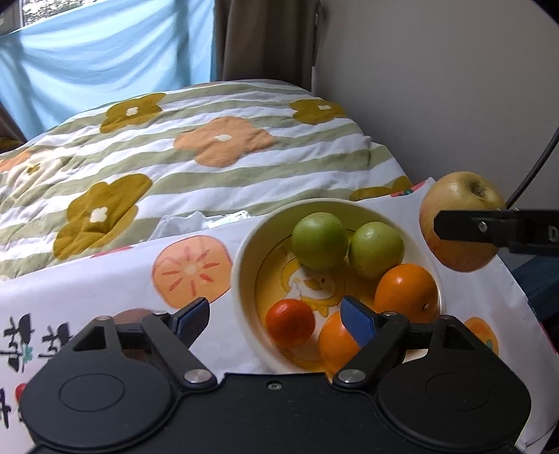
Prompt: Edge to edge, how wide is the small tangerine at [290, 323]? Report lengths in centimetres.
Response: Something like 4 centimetres.

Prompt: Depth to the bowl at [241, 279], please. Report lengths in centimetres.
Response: 22 centimetres from the camera.

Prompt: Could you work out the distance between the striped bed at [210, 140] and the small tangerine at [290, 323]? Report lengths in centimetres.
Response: About 67 centimetres.

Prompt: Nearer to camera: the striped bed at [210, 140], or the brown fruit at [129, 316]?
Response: The brown fruit, it seems.

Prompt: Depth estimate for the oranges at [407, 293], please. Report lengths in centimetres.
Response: About 19 centimetres.

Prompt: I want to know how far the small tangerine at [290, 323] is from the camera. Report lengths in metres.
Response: 0.19 metres, roughly.

